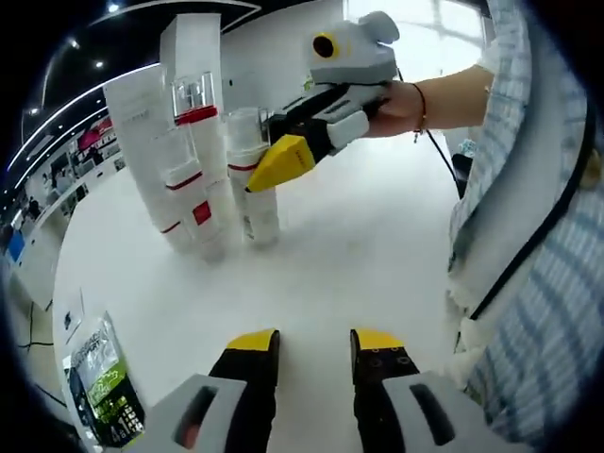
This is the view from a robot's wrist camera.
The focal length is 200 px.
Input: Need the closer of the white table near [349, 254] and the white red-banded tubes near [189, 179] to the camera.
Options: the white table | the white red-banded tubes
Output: the white red-banded tubes
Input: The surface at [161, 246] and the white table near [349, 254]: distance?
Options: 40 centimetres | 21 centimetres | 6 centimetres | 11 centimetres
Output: 21 centimetres
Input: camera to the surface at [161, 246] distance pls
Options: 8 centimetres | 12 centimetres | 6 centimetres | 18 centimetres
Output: 18 centimetres
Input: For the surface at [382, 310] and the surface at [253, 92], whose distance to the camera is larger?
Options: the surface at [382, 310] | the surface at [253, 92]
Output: the surface at [253, 92]
